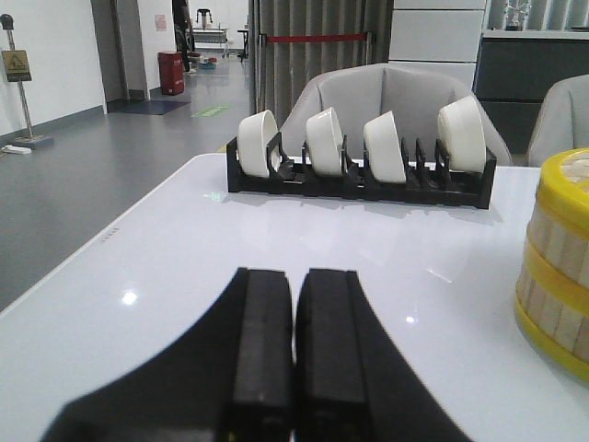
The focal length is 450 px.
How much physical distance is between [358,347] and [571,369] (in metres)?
0.359

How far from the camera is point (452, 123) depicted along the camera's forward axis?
0.656 m

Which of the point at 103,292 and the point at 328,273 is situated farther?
the point at 103,292

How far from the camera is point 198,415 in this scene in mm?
63

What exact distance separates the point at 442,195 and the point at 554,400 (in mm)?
373

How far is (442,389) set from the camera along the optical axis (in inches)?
13.65

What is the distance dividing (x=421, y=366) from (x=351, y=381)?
1.072 feet

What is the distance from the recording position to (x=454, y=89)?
981mm

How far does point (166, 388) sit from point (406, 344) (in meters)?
0.360

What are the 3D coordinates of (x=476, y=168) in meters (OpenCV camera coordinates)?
(0.267, -0.046, 0.668)

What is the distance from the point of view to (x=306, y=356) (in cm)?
8.3

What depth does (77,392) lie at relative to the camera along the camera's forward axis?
0.342m

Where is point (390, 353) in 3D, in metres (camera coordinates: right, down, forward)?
(0.018, 0.028, 0.084)

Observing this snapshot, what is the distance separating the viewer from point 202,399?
67 millimetres

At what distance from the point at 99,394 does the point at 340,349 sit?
41mm

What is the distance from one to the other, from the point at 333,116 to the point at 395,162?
0.443ft

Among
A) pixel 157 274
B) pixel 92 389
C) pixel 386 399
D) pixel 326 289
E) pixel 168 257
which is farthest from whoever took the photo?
pixel 168 257

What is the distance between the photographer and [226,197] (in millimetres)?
708

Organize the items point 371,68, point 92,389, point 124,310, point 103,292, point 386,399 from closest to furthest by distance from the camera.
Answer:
1. point 386,399
2. point 92,389
3. point 124,310
4. point 103,292
5. point 371,68

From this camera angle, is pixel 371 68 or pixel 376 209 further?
pixel 371 68

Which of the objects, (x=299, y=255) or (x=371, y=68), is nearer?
(x=299, y=255)

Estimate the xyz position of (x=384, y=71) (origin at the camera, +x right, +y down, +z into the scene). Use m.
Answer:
(0.205, -0.297, 1.042)

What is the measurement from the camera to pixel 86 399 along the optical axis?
2.52 inches
